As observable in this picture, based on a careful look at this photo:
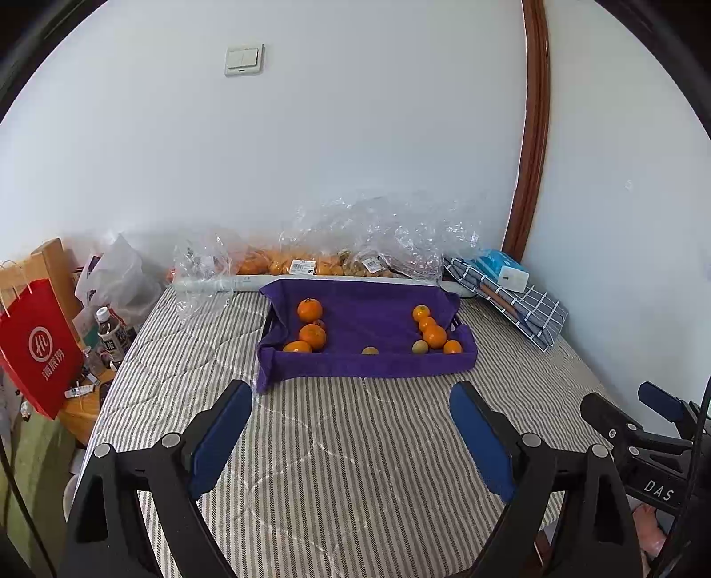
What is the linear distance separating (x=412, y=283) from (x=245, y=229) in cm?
42.2

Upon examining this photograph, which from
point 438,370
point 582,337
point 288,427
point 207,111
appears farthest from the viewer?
point 582,337

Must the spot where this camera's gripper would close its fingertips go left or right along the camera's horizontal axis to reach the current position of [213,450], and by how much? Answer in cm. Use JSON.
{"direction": "left", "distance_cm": 4.5}

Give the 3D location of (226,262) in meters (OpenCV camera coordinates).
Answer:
(-0.232, -0.084, 0.466)

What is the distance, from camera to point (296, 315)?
0.481m

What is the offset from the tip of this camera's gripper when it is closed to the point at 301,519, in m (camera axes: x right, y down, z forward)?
(-0.049, 0.175, 0.078)

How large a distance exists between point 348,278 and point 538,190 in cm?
64.4

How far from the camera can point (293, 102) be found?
0.485 metres

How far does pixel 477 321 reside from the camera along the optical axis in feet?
1.736

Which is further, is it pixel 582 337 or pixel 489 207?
pixel 489 207

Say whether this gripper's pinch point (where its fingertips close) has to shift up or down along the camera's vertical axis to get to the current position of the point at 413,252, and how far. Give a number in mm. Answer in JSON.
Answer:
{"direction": "up", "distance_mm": 160}

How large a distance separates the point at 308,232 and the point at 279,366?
0.367 m

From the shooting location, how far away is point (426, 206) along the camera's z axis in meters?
0.572

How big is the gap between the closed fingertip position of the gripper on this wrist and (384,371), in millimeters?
257

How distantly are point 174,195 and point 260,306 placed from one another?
0.391m

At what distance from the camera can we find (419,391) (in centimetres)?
36.8

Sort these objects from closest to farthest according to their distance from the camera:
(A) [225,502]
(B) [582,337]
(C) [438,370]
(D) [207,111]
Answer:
(A) [225,502] → (C) [438,370] → (D) [207,111] → (B) [582,337]

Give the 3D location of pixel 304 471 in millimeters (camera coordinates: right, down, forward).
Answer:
(-51, 176, 256)

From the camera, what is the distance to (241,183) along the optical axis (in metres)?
0.565

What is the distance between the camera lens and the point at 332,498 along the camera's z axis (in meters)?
0.233

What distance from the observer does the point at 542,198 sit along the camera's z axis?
61.5 cm

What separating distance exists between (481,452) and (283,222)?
64.7cm

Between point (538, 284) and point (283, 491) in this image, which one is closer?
point (283, 491)

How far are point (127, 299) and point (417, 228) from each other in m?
0.705

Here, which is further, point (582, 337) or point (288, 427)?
point (582, 337)

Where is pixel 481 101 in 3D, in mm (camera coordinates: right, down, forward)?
(356, -566, 524)

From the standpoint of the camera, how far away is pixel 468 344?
414mm
